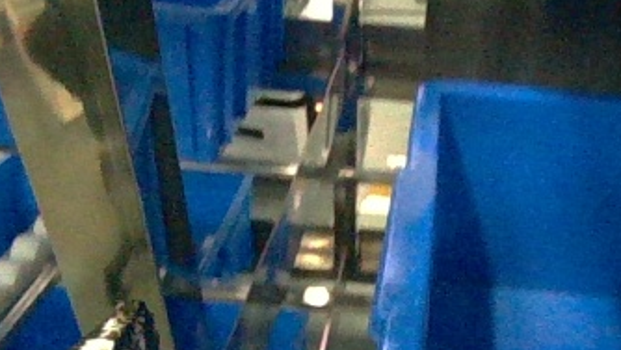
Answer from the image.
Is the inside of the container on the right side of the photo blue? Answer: Yes
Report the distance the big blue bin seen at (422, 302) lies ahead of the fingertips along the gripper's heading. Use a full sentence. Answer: Along the gripper's pointing direction, the big blue bin seen at (422, 302) lies ahead of the fingertips by 0.170 m.
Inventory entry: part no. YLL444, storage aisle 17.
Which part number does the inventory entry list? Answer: YLL444
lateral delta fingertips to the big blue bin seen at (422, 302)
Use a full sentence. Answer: The lateral shift required before the jaws line up with the big blue bin seen at (422, 302) is 0.002 m to the left.
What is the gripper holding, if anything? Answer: Nothing visible
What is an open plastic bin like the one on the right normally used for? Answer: Storing or carrying items
